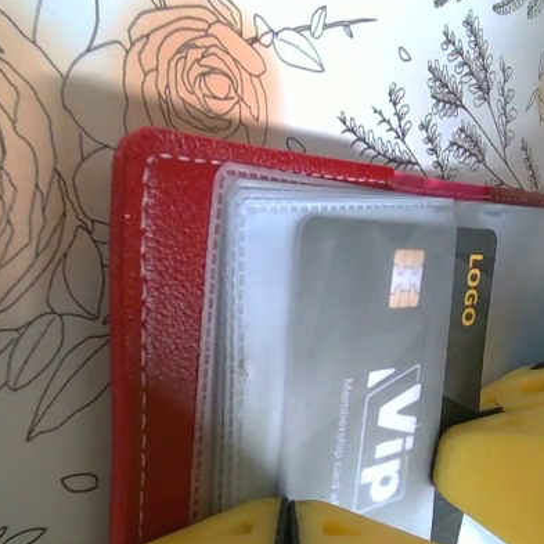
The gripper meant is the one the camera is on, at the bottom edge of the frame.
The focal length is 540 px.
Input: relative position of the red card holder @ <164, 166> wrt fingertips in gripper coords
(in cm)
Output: left by 1.6, then up by 6.0, then forward by 0.0
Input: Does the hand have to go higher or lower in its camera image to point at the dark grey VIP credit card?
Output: up
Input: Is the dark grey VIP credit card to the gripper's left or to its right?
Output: right
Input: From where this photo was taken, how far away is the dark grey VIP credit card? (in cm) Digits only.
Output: 9.9
